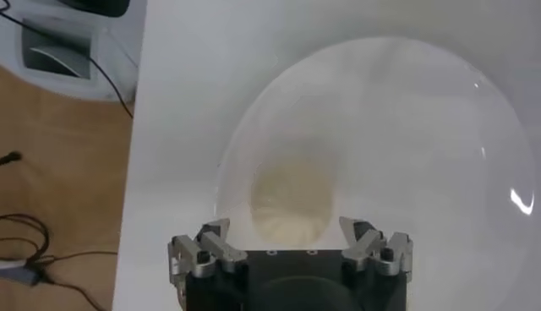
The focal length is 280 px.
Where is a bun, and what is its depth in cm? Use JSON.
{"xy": [289, 199], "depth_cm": 26.8}
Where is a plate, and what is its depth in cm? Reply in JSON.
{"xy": [422, 127], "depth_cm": 27.6}
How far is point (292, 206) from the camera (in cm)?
26.8
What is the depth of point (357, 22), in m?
0.27
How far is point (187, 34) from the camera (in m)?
0.26
